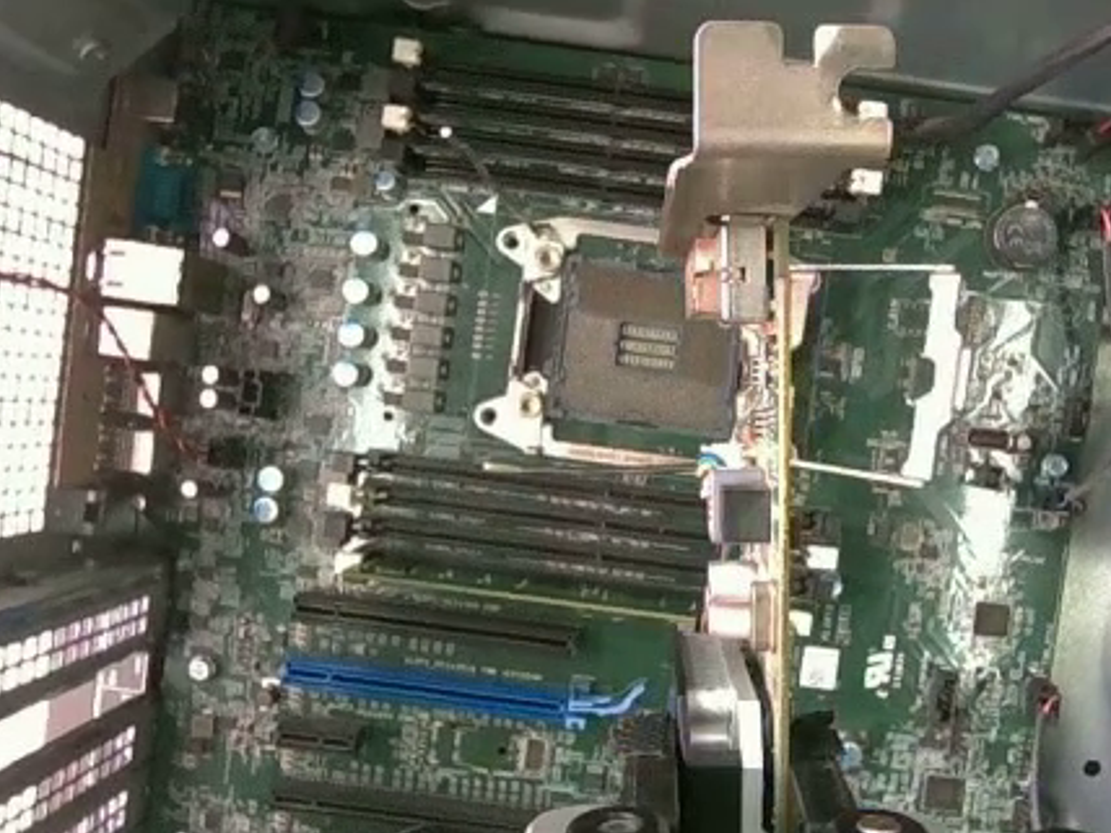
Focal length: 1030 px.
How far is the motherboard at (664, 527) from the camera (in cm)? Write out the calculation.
True size ~ 28.6 cm
Endpoints: (175, 478), (1063, 567)
Size in pixels = sqrt((1063 - 175)**2 + (567 - 478)**2) = 892 px
Depth = focal length * true size / size in pixels = 1030 * 28.6 / 892 = 33.0 cm
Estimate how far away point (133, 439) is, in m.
0.311
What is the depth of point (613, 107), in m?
0.323
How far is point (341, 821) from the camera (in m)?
0.330
